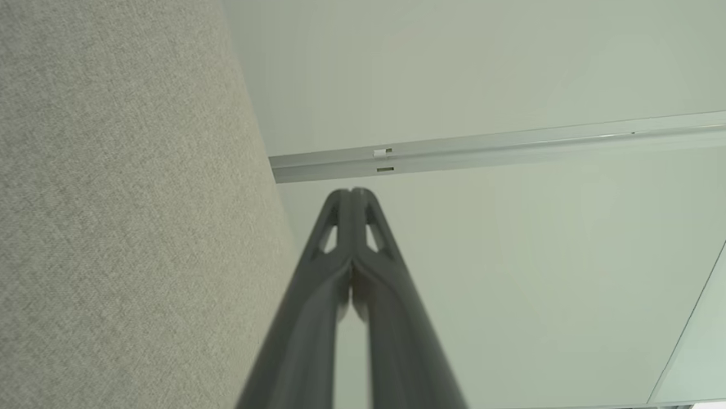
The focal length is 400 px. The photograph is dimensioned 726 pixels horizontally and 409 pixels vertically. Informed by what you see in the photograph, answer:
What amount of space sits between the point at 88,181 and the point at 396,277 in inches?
6.79

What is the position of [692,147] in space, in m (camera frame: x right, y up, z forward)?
(0.587, 0.102, 0.716)

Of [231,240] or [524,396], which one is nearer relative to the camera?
[231,240]

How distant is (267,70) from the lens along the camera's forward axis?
686 millimetres

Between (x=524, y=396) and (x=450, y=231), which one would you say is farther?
(x=524, y=396)

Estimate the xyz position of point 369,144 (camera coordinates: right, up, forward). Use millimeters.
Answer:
(14, 119, 767)

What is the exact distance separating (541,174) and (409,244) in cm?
30.8

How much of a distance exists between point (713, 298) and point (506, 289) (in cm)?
45.2

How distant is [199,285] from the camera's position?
0.27 metres

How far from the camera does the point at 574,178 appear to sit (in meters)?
0.77

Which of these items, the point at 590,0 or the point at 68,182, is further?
the point at 590,0

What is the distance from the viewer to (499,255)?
0.90 meters

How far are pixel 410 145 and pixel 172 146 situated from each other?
22.16 inches

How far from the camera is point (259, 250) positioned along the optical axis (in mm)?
381

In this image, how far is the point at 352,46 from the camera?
0.66 meters

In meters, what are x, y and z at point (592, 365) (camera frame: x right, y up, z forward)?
(0.606, -0.423, 1.094)

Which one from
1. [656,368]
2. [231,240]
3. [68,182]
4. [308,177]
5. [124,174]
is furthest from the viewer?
[656,368]

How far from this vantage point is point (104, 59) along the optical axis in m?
0.19

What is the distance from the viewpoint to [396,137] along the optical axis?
2.479 ft

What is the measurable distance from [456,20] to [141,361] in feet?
2.03

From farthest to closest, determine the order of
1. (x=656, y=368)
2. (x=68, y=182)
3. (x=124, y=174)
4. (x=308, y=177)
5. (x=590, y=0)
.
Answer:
(x=656, y=368), (x=308, y=177), (x=590, y=0), (x=124, y=174), (x=68, y=182)

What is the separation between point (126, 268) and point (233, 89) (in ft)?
0.67

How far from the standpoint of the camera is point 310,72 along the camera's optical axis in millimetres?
686
